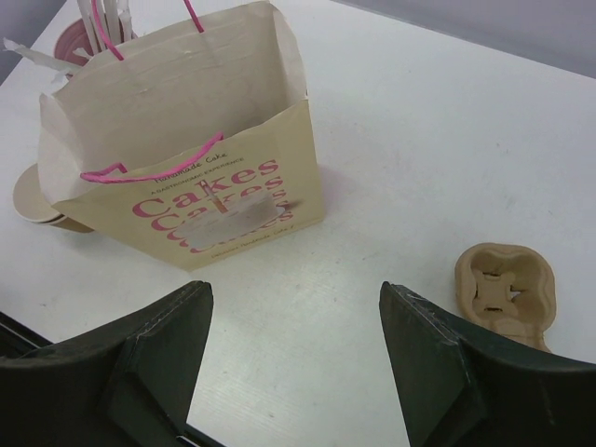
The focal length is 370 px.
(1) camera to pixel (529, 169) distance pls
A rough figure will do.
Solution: Approximately 52 centimeters.
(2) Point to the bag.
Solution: (215, 199)
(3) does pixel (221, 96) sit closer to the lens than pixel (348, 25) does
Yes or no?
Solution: Yes
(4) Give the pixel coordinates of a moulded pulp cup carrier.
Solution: (505, 290)
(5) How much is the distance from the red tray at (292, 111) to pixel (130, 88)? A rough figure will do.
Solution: No red tray in view, so I can't say.
